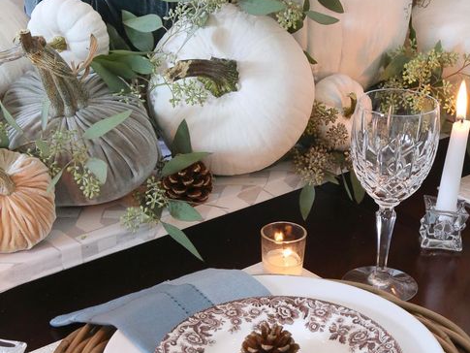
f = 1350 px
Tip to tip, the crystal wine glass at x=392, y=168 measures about 0.6 ft.
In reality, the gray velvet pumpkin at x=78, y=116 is 0.5 ft wide.
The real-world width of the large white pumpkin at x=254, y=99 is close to 0.6 ft.
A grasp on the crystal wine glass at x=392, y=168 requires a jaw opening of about 0.2 ft.
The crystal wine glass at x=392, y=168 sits 4.2 ft from the camera.
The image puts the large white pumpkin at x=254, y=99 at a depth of 4.6 ft.
